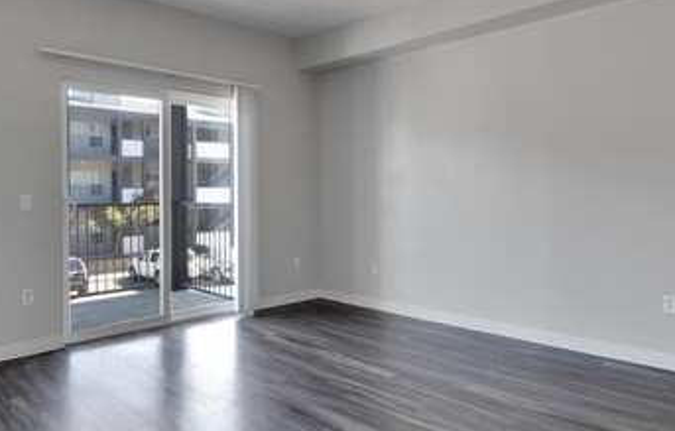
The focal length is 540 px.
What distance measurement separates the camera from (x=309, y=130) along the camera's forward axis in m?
6.01

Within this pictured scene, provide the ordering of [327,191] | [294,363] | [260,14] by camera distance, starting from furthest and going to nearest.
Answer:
1. [327,191]
2. [260,14]
3. [294,363]

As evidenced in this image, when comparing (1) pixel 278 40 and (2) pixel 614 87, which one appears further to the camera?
(1) pixel 278 40

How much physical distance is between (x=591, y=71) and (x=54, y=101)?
13.3ft

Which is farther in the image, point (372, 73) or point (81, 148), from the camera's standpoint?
point (372, 73)

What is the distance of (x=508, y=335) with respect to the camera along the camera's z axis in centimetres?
466

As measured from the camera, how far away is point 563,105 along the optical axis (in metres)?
4.33

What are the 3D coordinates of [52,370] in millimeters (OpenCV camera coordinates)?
(-1952, 1052, 3496)

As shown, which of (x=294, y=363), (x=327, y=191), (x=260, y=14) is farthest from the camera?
(x=327, y=191)

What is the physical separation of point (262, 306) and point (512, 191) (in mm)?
2659

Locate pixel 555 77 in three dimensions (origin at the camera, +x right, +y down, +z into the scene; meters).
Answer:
(1.67, -1.08, 4.35)

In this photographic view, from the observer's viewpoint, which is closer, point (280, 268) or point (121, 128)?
point (121, 128)

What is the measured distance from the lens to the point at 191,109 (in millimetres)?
5023

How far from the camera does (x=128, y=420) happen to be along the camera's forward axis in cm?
282

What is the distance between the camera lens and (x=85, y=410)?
115 inches

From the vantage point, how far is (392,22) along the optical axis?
4949 mm

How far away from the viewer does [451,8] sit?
4516mm

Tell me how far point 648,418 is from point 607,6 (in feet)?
9.11

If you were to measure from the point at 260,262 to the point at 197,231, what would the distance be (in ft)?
2.41

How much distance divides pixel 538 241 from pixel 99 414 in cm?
343

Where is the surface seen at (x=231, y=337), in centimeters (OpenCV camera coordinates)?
(-91, 101, 445)

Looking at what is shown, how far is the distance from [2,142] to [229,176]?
2208 millimetres

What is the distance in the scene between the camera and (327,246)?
19.9 ft
